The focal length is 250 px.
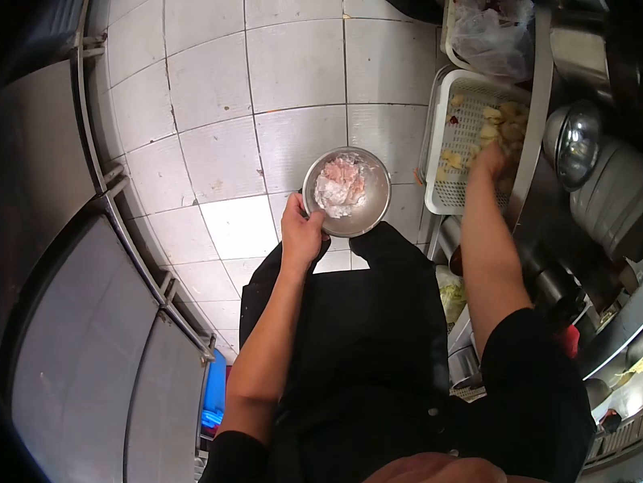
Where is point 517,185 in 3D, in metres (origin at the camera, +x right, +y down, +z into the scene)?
(0.352, -0.105, 0.336)

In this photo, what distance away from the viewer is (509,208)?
1.215 feet

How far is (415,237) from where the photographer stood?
1083 millimetres

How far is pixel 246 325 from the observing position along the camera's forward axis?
1.553ft

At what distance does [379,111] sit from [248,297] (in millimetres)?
689

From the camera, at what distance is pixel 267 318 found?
1.245ft

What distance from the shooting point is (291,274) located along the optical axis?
38.3cm

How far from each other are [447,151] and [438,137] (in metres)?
0.170

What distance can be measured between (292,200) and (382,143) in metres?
0.538

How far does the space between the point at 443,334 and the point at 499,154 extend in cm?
43.2

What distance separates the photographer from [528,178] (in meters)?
0.303

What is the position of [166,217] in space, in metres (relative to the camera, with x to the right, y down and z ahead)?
(-0.711, -0.110, 0.966)

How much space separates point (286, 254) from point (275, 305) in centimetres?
8.3

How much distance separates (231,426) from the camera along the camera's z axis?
264 millimetres

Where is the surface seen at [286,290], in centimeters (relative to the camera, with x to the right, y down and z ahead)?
(-5.6, 7.6, 38.1)

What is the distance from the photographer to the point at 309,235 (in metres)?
0.384

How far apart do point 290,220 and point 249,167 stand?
548 millimetres

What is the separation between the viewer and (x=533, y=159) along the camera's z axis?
0.925ft
